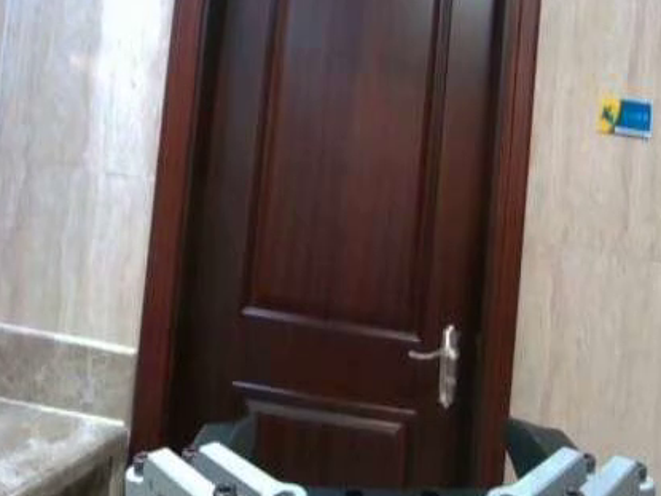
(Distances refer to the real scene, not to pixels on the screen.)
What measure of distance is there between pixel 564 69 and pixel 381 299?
56.2cm

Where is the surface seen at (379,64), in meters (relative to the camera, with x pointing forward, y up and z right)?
(1.251, 0.329, 0.118)

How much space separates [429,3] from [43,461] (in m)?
1.07

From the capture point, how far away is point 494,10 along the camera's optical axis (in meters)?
1.24

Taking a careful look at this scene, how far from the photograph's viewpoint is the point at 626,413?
107.3cm

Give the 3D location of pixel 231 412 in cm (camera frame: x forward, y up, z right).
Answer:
(120.2, -28.3, -22.7)

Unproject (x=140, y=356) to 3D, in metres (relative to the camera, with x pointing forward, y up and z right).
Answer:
(1.106, -0.171, -0.397)

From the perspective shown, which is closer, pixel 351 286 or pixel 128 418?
pixel 128 418

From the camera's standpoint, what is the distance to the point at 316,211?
1230 millimetres

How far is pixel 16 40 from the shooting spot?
1.19 m

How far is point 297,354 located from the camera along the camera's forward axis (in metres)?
1.20

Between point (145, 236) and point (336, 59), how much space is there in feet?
1.76

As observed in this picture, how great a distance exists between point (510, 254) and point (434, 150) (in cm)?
26.7

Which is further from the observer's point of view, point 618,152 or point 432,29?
point 432,29

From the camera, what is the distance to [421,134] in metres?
1.24

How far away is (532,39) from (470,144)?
0.717 ft

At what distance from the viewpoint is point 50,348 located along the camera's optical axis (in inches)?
44.01

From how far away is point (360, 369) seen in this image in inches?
47.12

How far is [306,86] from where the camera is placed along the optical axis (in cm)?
125.4

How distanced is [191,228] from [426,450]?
0.65 metres

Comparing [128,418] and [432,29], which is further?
[432,29]
